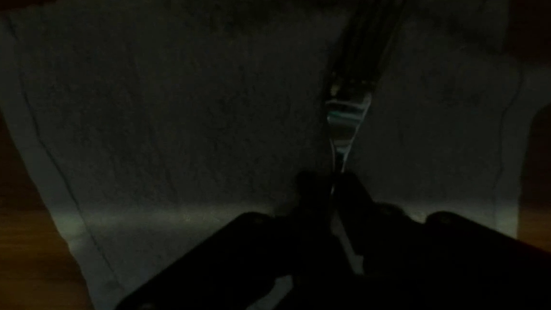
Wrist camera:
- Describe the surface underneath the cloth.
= A brown, wooden-looking surface
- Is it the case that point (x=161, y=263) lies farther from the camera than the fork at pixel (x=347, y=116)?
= Yes
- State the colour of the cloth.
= The cloth looks grey in the dim light.
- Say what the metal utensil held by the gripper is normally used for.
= It is normally used for picking up and eating food.
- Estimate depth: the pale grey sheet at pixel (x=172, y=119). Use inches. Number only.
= 6.3
